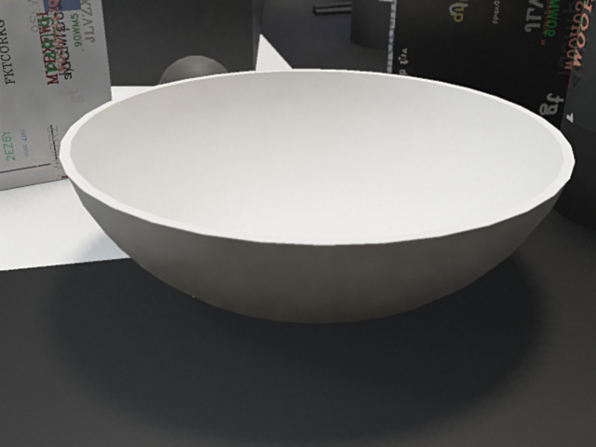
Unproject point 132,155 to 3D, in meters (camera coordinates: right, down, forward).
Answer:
(-0.063, -0.026, 0.263)

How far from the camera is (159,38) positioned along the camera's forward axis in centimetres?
45.9

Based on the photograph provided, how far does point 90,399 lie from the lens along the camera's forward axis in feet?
0.622

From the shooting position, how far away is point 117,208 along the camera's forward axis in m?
0.177

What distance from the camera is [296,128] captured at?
0.307 m

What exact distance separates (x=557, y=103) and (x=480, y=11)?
0.214 ft

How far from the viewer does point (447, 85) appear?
287 millimetres

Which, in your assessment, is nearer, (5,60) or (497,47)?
(5,60)

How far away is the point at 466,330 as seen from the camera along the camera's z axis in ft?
0.722

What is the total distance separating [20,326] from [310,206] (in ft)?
0.406

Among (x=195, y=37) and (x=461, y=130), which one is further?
(x=195, y=37)

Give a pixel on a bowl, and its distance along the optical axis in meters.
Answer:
[316,186], 0.298 meters

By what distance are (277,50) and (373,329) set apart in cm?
40.2

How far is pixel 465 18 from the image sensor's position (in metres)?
0.361

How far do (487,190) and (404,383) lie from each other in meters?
0.094

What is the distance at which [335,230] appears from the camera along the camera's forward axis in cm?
27.2

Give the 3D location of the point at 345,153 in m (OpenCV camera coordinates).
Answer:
(0.021, -0.031, 0.303)

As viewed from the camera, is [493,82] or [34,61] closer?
[34,61]
